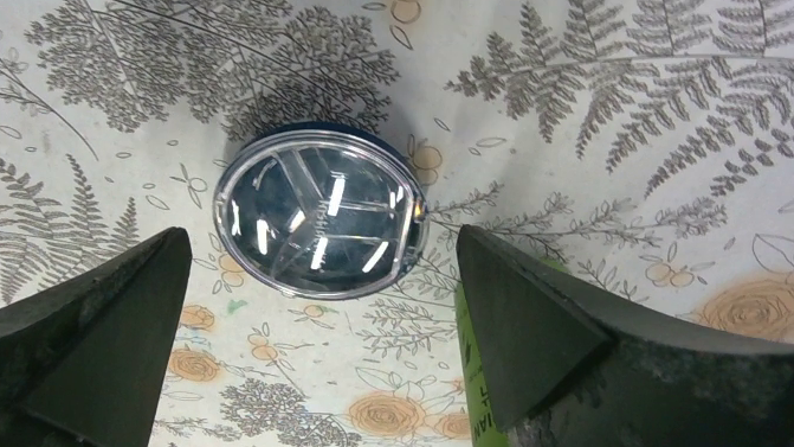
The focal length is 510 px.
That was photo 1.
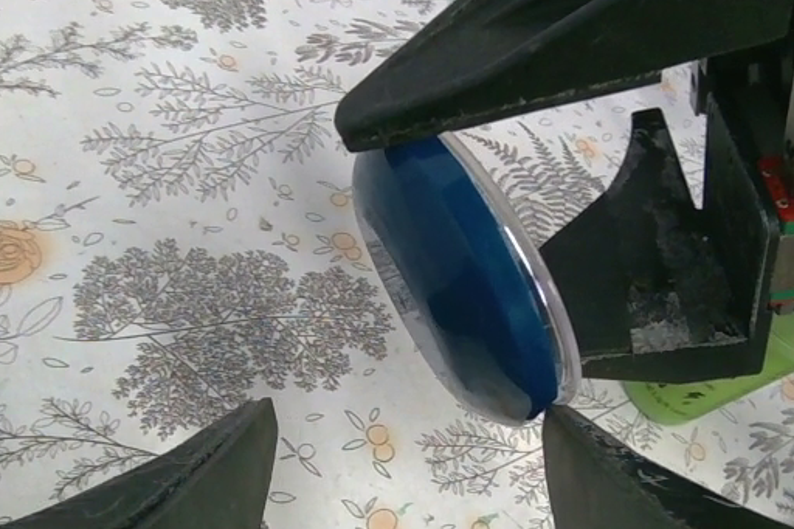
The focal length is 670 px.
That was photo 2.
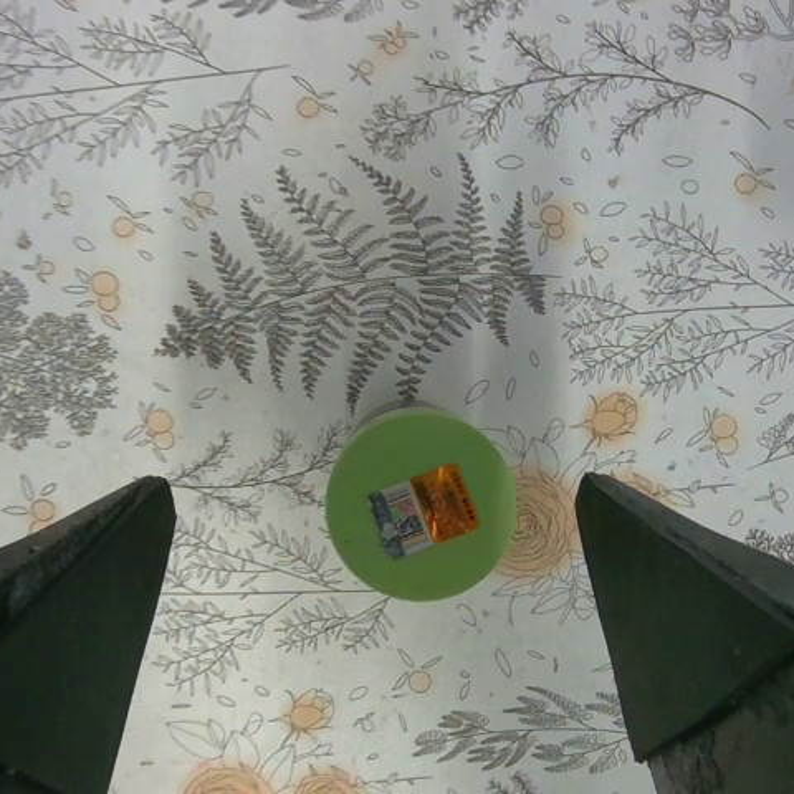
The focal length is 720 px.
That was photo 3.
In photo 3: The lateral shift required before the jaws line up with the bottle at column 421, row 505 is 0.012 metres to the right.
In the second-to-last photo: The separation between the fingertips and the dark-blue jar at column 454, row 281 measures 0.041 metres.
